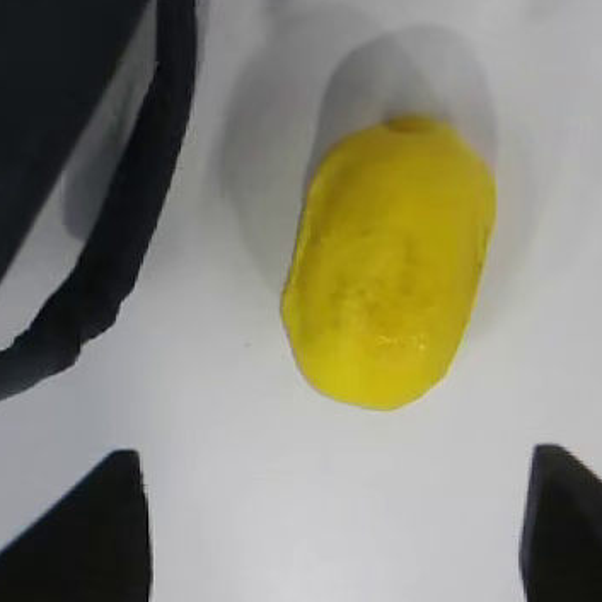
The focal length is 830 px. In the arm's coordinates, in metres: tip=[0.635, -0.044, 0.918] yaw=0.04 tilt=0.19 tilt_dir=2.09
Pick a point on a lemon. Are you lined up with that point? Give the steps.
Lemon: pixel (391, 260)
Where the gripper would land: (353, 350)
Gap right in the picture ≈ 0.009 m
Gap up in the picture ≈ 0.022 m
Picture right, in the arm's axes = (cos(yaw), sin(yaw)) = (cos(0.04), sin(0.04)) = (0.999, 0.040)
Picture up, in the arm's axes = (-sin(yaw), cos(yaw)) = (-0.040, 0.999)
Move = gap right × picture right + gap up × picture up = 0.009 × (0.999, 0.040) + 0.022 × (-0.040, 0.999) = (0.008, 0.022) m
Target = tip + move = (0.635, -0.044) + (0.008, 0.022) = (0.643, -0.022) m
Distance to move = √(0.008² + 0.022²) = 0.023 m
Lined up (within 0.02 m)? 0.023 ≥ 0.02, so no
